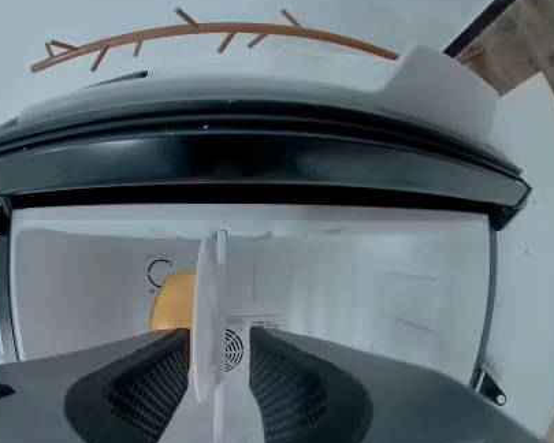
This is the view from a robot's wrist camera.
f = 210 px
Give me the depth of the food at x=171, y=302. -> 6.0in.
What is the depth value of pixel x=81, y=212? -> 3.4in.
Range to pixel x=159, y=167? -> 3.3in.
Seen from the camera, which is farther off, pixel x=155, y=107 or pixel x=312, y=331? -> Pixel x=312, y=331.
